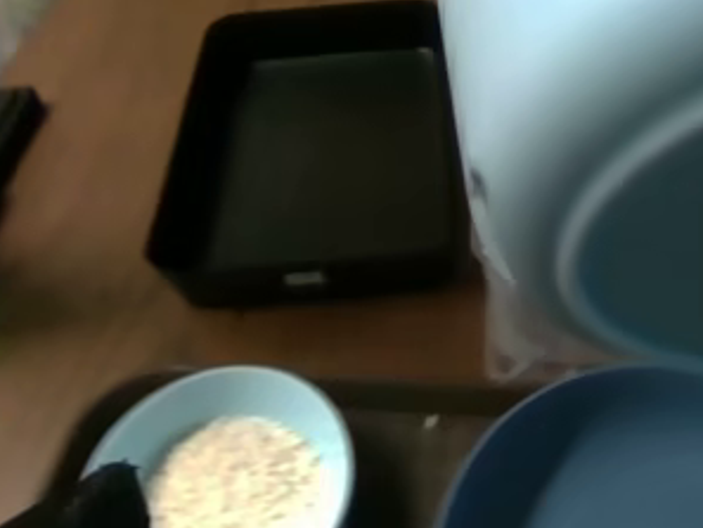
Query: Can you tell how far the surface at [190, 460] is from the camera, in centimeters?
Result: 40.3
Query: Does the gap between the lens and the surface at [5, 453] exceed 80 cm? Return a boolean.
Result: false
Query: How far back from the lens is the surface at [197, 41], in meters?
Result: 0.702
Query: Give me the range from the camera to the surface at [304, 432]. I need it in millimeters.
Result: 394
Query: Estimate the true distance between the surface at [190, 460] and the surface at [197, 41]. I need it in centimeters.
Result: 42.4
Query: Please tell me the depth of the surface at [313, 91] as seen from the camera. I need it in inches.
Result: 24.3
